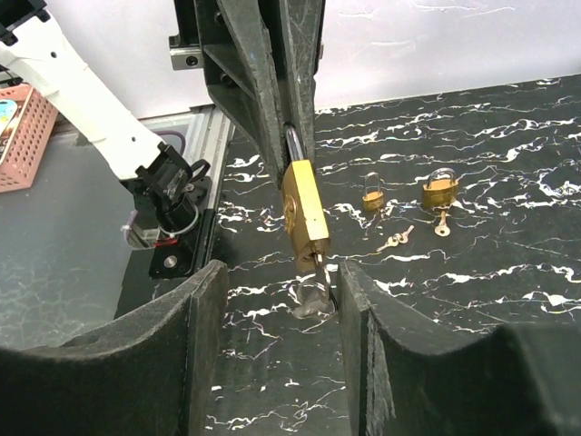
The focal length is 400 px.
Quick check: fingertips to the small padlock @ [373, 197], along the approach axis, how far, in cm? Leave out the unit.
30.8
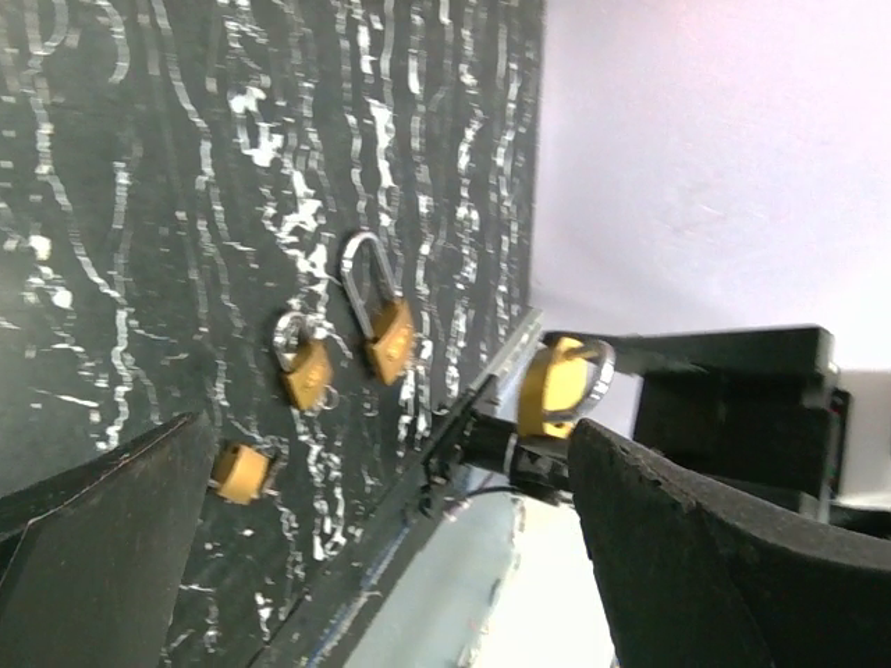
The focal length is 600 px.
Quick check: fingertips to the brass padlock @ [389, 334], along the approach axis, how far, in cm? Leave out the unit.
21.5
